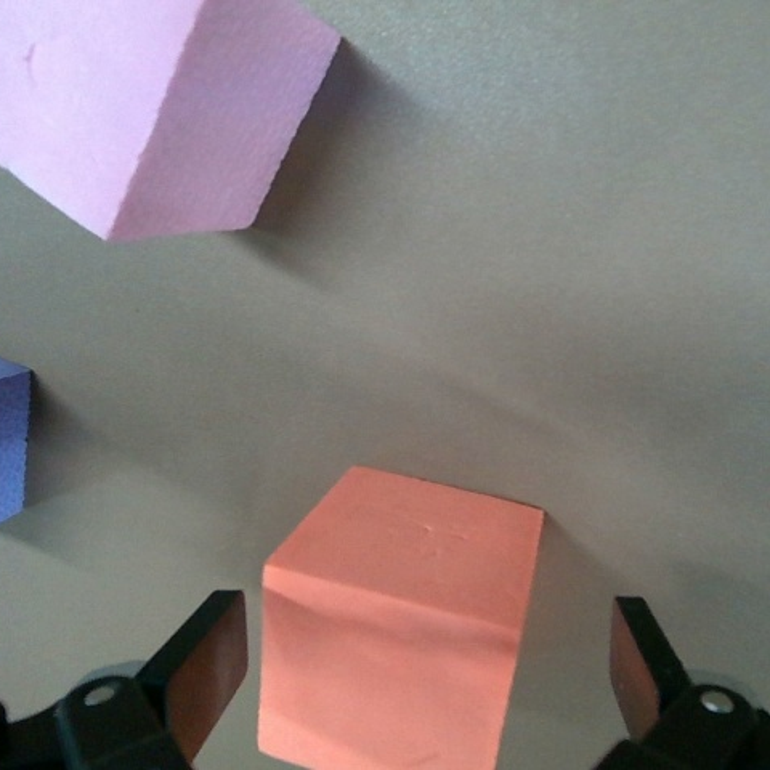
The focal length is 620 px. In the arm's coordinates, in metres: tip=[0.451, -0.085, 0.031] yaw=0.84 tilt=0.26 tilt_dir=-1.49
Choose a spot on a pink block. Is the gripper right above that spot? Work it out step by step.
Pink block: at (397, 592)
Spot straight below the gripper: (429, 626)
Gap right in the image ≈ -0.002 m
Gap up in the image ≈ 0.024 m
Image right, in the arm's axes = (cos(yaw), sin(yaw)) = (cos(0.84), sin(0.84)) = (0.667, 0.745)
Image up, in the arm's axes = (-sin(yaw), cos(yaw)) = (-0.745, 0.667)
Move = gap right * image right + gap up * image up = -0.002 * (0.667, 0.745) + 0.024 * (-0.745, 0.667) = (-0.019, 0.015) m
Target = tip + move = (0.451, -0.085) + (-0.019, 0.015) = (0.432, -0.070) m
Distance to move = sqrt((-0.019)^2 + 0.015^2) = 0.024 m
Lined up (within 0.02 m)? 0.024 >= 0.02, so no
